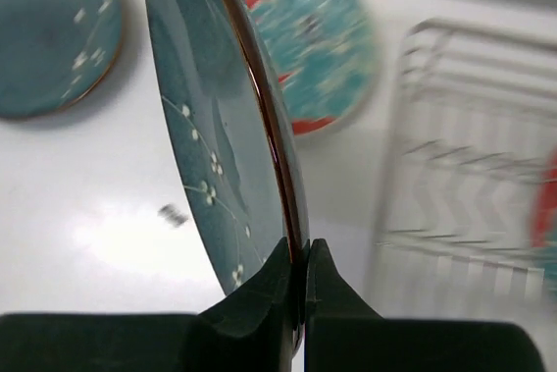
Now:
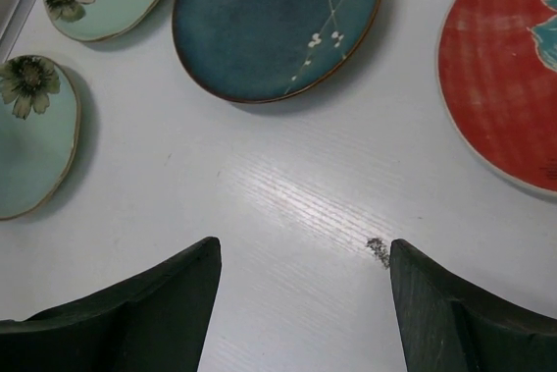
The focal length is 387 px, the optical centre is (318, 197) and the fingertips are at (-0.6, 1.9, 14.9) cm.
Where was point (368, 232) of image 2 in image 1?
[160, 201]
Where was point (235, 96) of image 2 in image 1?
[12, 114]
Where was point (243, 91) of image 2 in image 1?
[20, 109]
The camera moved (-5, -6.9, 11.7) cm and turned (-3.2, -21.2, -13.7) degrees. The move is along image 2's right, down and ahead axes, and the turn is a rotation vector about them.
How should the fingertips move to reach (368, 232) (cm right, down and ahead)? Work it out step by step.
Match in image 1: (160, 201)
Lens distortion: small
Corrected for the turn = (160, 201) rotated by (3.2, 21.2, 13.7) degrees = (315, 161)
Parallax in y = 161 - 232 = -71 px
Pixels from centre = 161 - 197 = -36 px
Depth = (focal length * move down - pixels from centre * move ahead) / parallax = (387 * (-6.9) - (-36) * 11.7) / (-71) = (-2670.3 - (-421.2)) / (-71) = -2249.1 / (-71) = 31.7 cm
Right of the camera = (x - centre x) * depth / focal length = (368 - 318) * 31.7 / 387 = 4.1 cm
Down from the camera = (y - centre y) * depth / focal length = (232 - 197) * 31.7 / 387 = 2.9 cm
From the fingertips = (right, down, depth) - fingertips = (4.1, 2.9, 31.7) - (-0.6, 1.9, 14.9) = (4.7, 1.0, 16.8) cm
Between the fingers? no
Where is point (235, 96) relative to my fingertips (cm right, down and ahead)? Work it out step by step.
Match in image 1: (12, 114)
Lens distortion: small
Corrected for the turn = (12, 114) rotated by (3.2, 21.2, 13.7) degrees = (219, 64)
Parallax in y = 64 - 96 = -32 px
Pixels from centre = 64 - 197 = -133 px
Depth = (focal length * move down - pixels from centre * move ahead) / parallax = (387 * (-6.9) - (-133) * 11.7) / (-32) = (-2670.3 - (-1556.1)) / (-32) = -1114.2 / (-32) = 34.8 cm
Right of the camera = (x - centre x) * depth / focal length = (235 - 318) * 34.8 / 387 = -7.5 cm
Down from the camera = (y - centre y) * depth / focal length = (96 - 197) * 34.8 / 387 = -9.1 cm
From the fingertips = (right, down, depth) - fingertips = (-7.5, -9.1, 34.8) - (-0.6, 1.9, 14.9) = (-6.9, -11.0, 19.9) cm
Between the fingers? no
